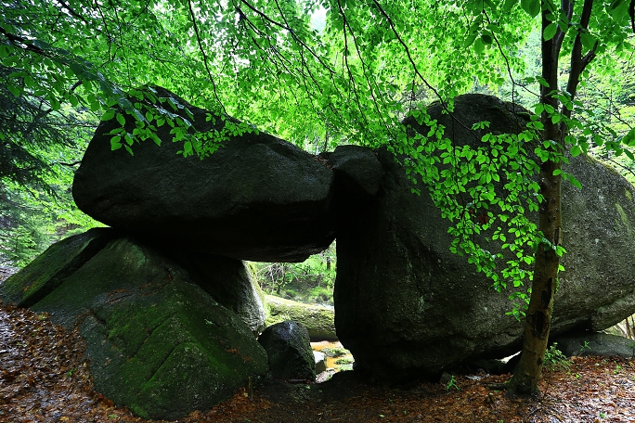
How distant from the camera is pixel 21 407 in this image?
4248 mm

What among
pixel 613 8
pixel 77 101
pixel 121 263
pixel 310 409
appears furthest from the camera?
pixel 121 263

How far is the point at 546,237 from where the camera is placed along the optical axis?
4447 mm

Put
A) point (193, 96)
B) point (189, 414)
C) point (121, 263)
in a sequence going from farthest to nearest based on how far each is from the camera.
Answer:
point (193, 96) > point (121, 263) > point (189, 414)

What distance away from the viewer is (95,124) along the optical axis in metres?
12.1

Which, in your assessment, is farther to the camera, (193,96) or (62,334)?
(193,96)

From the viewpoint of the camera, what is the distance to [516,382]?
476 cm

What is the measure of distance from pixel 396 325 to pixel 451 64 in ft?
17.3

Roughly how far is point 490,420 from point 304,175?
4678mm

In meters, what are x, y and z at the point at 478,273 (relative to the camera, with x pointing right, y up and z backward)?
(2.82, -1.08, -5.84)

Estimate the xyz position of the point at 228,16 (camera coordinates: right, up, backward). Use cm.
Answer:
(-135, 302, -551)

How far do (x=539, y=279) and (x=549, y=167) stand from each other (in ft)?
5.02

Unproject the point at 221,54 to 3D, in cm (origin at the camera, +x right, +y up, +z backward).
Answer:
(-221, 368, -833)

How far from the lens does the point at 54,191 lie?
10.00 meters

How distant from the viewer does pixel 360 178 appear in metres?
6.46

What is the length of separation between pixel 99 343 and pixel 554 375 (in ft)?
23.9

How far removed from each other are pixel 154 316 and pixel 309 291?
16.9 meters

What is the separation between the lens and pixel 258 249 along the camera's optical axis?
7.94m

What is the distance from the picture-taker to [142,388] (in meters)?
4.82

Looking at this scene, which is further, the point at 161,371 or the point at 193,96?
the point at 193,96

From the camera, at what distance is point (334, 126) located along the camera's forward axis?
6690 mm

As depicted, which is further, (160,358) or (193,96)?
(193,96)

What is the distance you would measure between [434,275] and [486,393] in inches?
76.5
